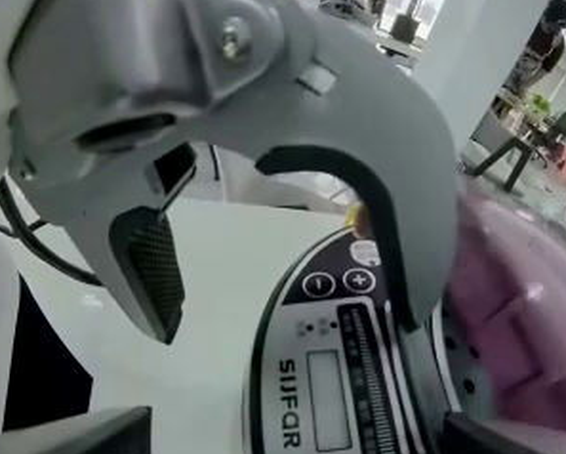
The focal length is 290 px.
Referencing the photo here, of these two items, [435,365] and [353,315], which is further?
[353,315]

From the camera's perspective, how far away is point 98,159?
0.262 feet

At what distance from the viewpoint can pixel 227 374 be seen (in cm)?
28.3

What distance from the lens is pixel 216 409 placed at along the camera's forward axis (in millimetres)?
252

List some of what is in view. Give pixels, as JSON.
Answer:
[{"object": "purple lid", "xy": [561, 350]}]

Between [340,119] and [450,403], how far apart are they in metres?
0.110

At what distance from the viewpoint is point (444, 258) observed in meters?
0.100

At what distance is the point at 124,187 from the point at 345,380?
0.367 ft

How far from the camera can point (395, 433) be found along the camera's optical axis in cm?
8.3

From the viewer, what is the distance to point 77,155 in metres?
0.073

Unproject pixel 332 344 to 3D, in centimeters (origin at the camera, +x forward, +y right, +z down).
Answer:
(11.2, 2.1, 4.9)

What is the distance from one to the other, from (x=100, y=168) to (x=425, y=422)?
15.0 cm

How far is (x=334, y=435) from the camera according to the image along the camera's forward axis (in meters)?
0.085

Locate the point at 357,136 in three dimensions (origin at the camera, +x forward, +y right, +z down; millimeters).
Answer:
(80, 21, -26)

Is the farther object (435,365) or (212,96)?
(435,365)

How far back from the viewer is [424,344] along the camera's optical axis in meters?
0.107

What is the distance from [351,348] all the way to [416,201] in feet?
0.211
